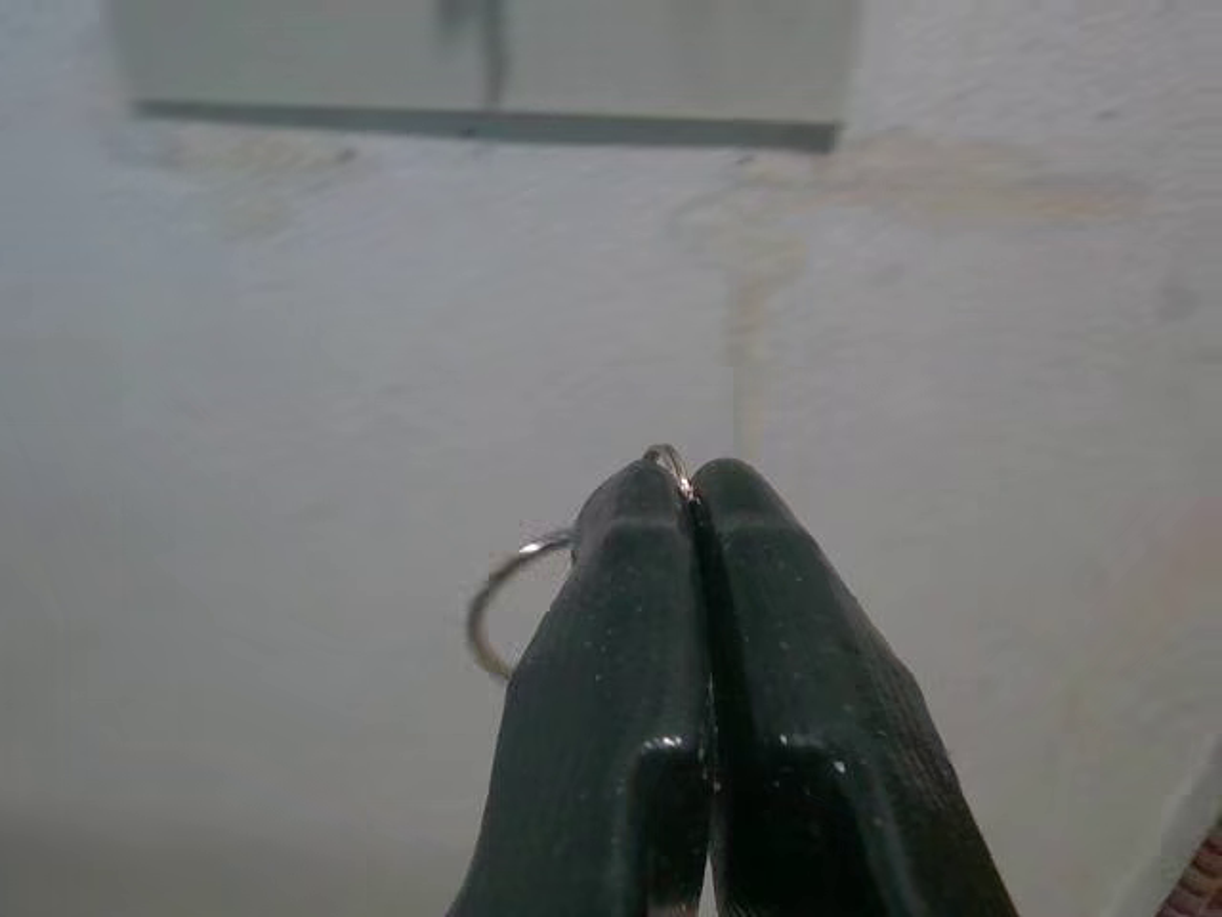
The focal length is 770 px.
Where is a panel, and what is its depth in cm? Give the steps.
Position in the image: (472, 62)
Edges: (123, 75), (846, 75)
Size in the image = 846 - 123 = 723 px
Actual size ≈ 29.3 cm
Distance = focal length × actual size / size in the image = 770 × 29.3 / 723 = 31.2 cm
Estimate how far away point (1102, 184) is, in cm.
30.5
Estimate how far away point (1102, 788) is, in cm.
47.7
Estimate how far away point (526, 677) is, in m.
0.065
